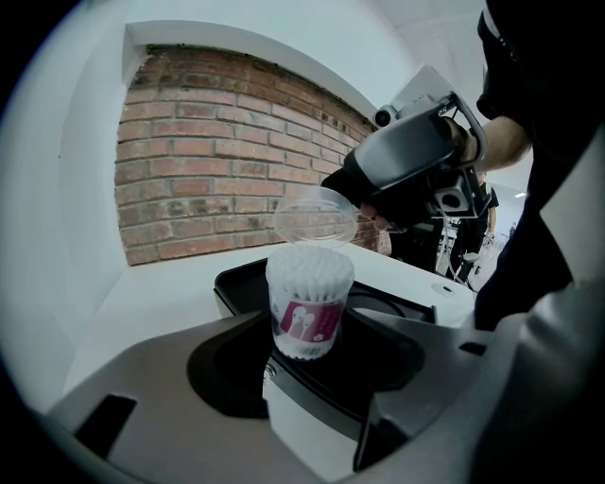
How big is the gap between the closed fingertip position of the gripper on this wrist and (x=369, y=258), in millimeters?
410

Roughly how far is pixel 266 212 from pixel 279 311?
45.4cm

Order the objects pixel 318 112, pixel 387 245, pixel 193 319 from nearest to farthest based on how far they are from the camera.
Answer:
pixel 193 319 → pixel 318 112 → pixel 387 245

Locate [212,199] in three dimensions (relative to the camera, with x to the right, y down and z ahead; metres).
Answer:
(-0.274, -0.123, 0.373)

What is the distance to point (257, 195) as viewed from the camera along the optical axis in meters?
0.454

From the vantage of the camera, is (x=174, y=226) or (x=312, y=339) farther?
(x=174, y=226)

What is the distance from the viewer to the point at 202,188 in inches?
13.71

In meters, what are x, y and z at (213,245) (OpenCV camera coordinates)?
(-0.288, 0.013, 0.407)

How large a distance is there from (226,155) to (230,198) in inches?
5.17

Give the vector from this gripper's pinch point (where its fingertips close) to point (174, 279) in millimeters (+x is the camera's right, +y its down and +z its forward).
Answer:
(-312, 36, 150)

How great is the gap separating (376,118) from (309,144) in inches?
19.03

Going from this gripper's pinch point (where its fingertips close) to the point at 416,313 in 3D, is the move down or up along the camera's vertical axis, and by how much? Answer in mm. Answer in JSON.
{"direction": "down", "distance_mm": 31}

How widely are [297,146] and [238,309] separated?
1.843 ft

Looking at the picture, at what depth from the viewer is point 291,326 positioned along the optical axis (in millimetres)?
74

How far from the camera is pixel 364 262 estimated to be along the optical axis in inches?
17.01

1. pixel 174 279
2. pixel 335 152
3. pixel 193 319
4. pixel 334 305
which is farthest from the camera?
pixel 335 152

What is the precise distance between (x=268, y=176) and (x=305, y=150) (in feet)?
0.639

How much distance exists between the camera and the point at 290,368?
0.267ft

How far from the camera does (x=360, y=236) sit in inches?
35.89

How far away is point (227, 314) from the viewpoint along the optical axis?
151mm

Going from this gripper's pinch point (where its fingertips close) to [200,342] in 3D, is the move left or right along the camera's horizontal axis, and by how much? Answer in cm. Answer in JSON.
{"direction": "left", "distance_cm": 4.8}

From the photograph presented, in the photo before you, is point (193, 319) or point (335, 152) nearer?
point (193, 319)

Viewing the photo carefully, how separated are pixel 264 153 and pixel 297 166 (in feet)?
0.453

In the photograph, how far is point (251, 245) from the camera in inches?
19.22

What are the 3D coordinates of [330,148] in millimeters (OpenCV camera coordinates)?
(119, -424, 582)

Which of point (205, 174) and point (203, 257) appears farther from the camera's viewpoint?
point (203, 257)

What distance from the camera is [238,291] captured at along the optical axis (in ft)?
0.545
